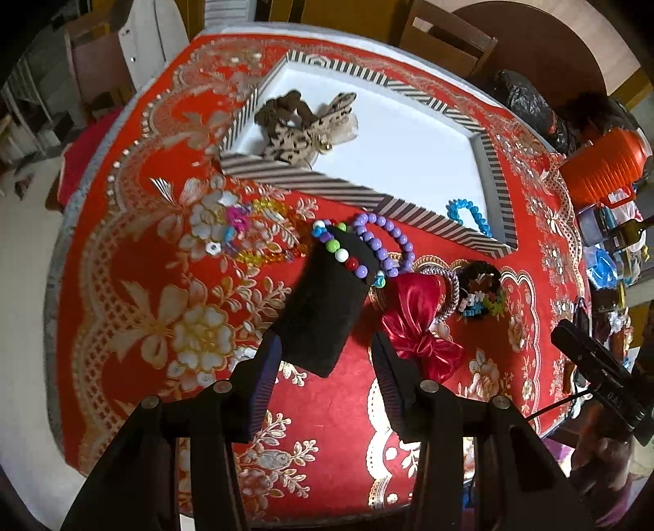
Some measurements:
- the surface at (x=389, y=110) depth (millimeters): 292
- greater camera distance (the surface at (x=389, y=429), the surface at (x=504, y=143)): surface at (x=504, y=143)
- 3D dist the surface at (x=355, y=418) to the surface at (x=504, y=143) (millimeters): 570
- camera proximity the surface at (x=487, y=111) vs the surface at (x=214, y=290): surface at (x=214, y=290)
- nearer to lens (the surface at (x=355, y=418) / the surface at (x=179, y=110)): surface at (x=355, y=418)
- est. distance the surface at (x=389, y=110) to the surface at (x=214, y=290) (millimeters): 319
